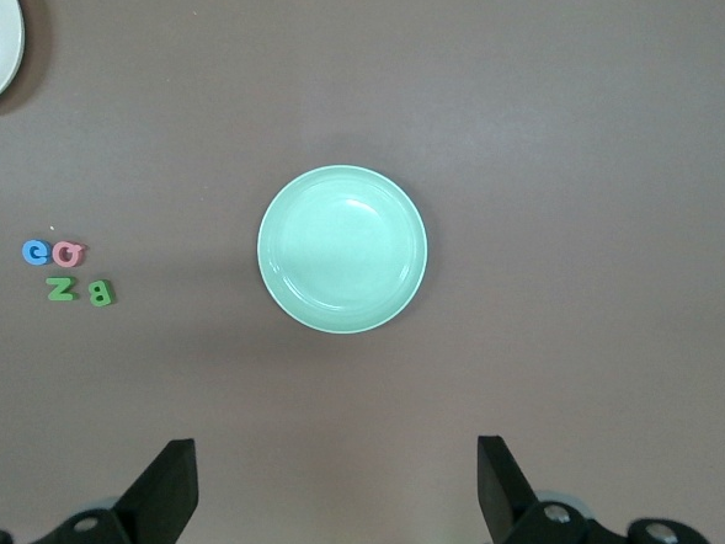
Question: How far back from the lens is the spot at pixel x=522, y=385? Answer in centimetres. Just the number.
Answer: 60.1

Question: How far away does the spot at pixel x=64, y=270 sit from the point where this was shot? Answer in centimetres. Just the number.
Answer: 60.1

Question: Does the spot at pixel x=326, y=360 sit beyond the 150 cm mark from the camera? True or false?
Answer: false

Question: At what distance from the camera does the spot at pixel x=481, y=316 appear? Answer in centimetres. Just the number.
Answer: 58.8

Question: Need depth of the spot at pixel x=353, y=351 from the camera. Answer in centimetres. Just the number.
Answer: 60.2

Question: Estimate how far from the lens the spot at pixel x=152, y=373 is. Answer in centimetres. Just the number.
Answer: 61.9

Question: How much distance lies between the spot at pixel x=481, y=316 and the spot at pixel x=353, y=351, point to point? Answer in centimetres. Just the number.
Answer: 16.5

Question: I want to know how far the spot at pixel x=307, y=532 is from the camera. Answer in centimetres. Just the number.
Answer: 64.9

